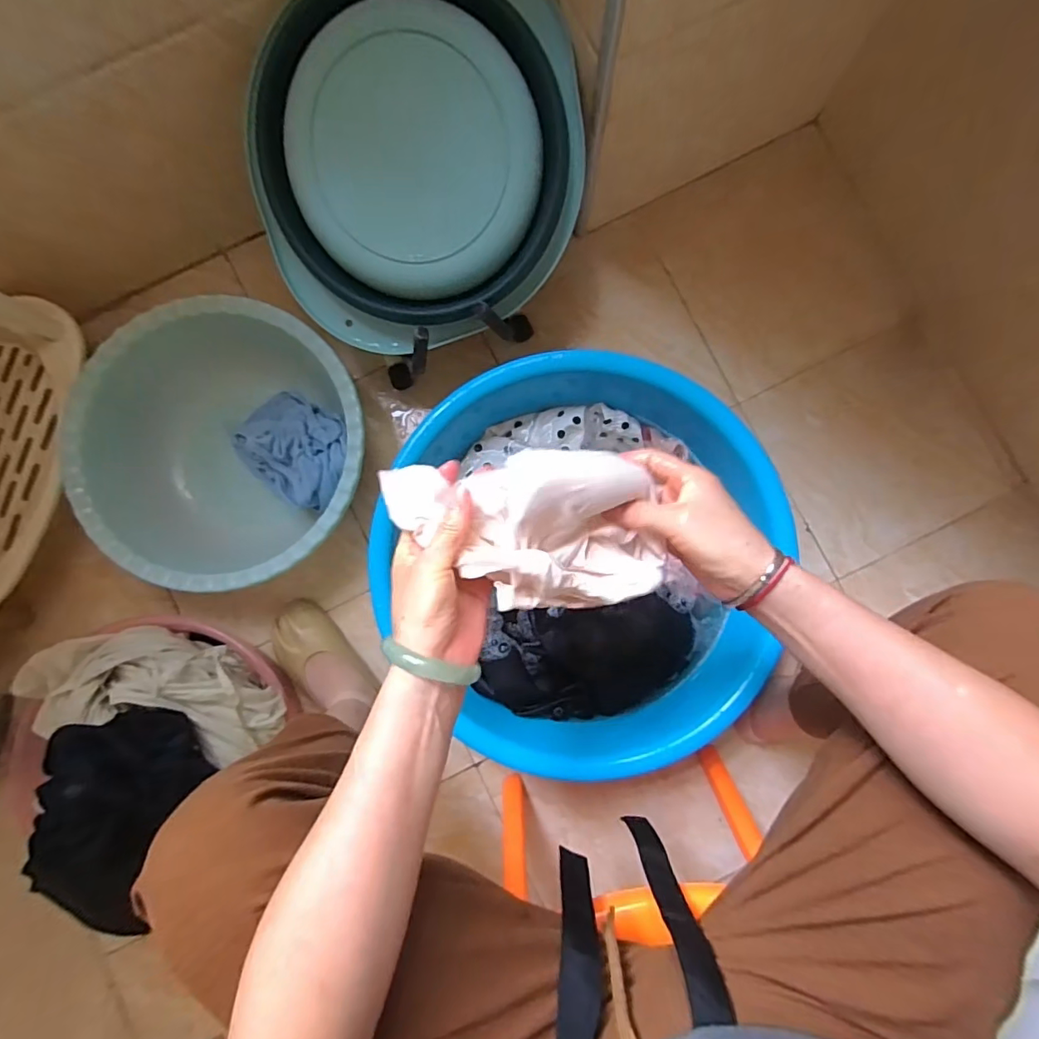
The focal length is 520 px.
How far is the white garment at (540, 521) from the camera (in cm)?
37.0
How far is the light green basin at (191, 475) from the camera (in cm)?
73.7
